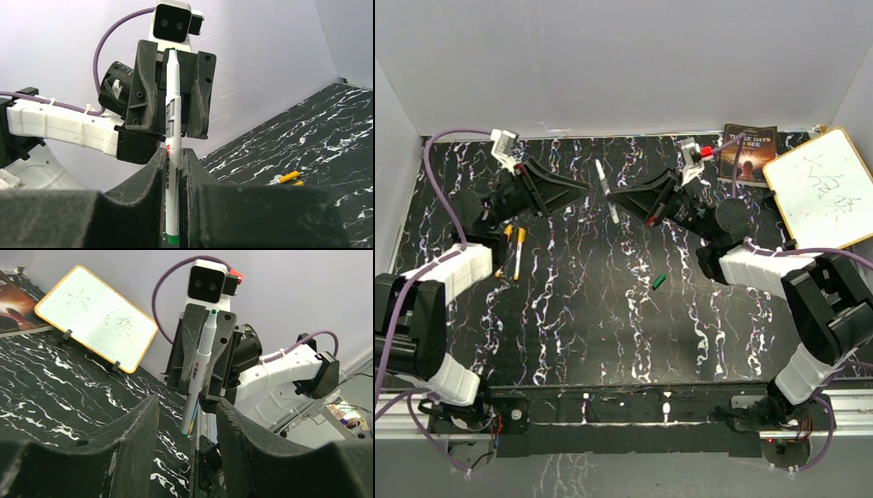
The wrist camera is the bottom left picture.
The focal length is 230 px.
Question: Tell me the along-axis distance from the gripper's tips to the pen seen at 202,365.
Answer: 2.4 cm

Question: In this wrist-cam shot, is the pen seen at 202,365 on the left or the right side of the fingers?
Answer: Right

